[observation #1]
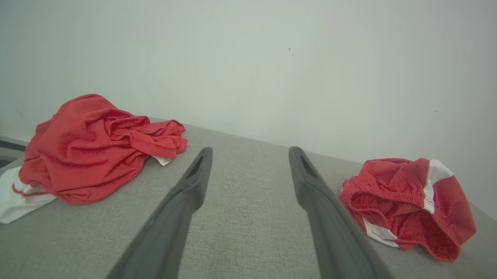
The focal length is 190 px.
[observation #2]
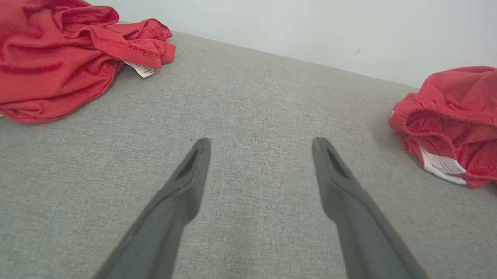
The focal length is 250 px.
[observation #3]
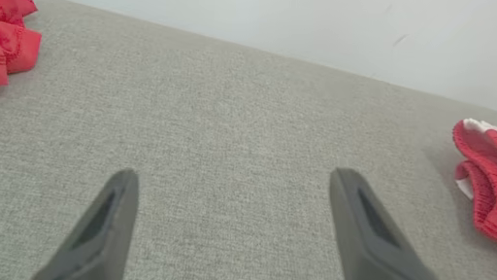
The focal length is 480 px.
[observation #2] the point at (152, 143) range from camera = 229 millimeters.
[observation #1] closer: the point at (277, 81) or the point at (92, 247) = The point at (92, 247).
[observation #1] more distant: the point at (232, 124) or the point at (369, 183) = The point at (232, 124).
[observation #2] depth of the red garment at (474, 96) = 251 millimeters.
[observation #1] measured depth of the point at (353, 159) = 714 millimeters.
